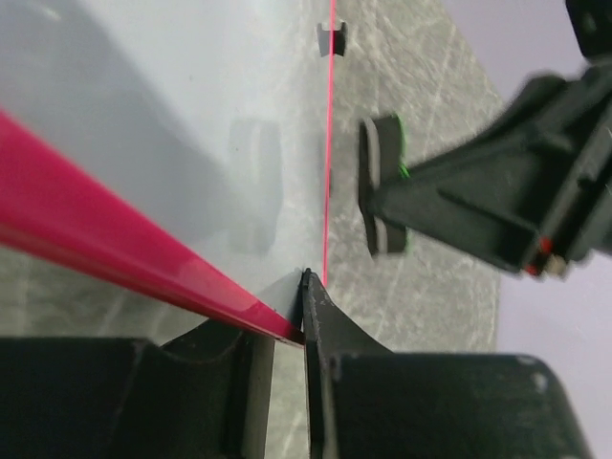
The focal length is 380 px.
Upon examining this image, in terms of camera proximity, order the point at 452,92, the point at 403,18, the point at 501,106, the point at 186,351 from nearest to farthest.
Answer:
the point at 186,351 → the point at 403,18 → the point at 452,92 → the point at 501,106

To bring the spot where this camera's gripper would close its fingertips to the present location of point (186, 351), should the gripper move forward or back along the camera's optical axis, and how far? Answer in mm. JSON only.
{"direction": "back", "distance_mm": 78}

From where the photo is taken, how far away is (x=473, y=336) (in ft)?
2.212

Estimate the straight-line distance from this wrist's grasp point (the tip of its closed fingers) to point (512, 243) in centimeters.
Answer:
11.3

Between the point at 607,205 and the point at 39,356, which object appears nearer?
the point at 39,356

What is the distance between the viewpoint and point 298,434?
346 mm

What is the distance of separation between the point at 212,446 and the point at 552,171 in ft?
0.595

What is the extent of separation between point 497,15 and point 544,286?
1.744 ft

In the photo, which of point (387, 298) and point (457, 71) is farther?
point (457, 71)

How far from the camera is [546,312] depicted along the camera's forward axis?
0.763 metres

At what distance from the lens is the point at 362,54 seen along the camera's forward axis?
428 millimetres

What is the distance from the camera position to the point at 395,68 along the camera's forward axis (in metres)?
0.481

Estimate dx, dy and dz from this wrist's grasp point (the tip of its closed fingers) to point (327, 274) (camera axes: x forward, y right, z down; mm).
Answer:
(230, 29, 26)

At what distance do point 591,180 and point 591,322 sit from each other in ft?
2.353

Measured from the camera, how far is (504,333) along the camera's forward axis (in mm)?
806

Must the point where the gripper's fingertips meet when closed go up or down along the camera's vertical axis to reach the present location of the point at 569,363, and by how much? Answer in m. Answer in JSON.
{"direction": "down", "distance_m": 0.240}

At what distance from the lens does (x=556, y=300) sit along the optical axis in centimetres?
75.6

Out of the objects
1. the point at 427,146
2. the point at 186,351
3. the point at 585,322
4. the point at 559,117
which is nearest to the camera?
the point at 186,351

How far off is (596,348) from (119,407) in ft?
2.950

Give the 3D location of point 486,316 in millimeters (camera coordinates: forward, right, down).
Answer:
(723, 353, 165)

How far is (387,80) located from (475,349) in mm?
504

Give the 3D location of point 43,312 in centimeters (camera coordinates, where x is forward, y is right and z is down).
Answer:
(20.4, -14.4, 4.4)

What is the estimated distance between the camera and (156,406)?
39mm

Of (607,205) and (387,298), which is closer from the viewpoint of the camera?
(607,205)

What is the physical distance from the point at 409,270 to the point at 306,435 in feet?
0.813

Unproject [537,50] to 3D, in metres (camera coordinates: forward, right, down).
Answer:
(0.659, 0.415, -0.324)

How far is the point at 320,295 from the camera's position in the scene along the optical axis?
11.1 centimetres
